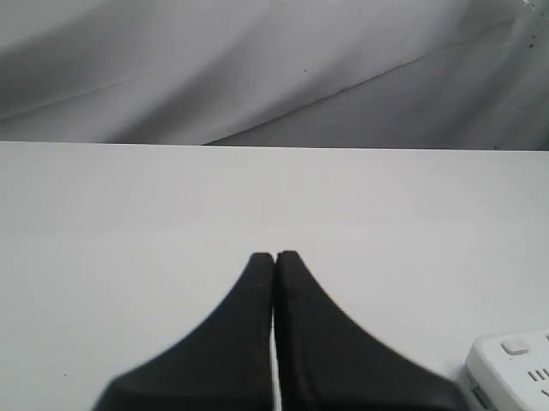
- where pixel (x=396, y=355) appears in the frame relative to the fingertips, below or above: below
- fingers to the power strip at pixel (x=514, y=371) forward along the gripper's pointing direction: 12.6cm
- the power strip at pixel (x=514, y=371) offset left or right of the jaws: right by 16.2cm
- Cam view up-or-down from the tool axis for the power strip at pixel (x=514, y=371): down
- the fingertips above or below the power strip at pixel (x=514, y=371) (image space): above
